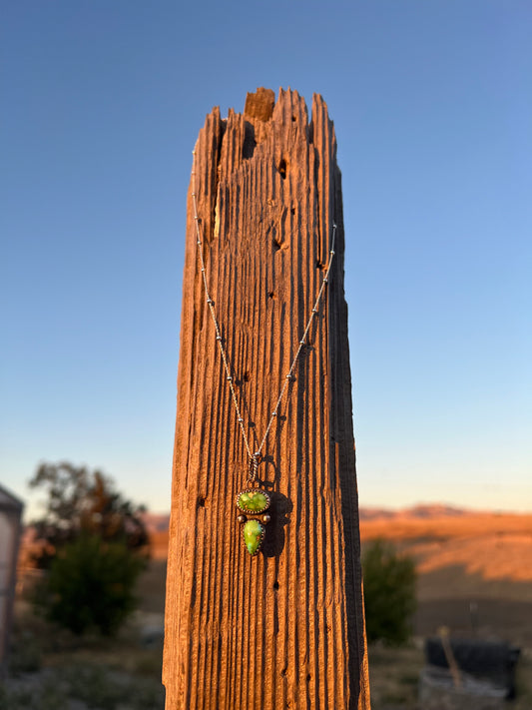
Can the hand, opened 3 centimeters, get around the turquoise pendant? Yep.
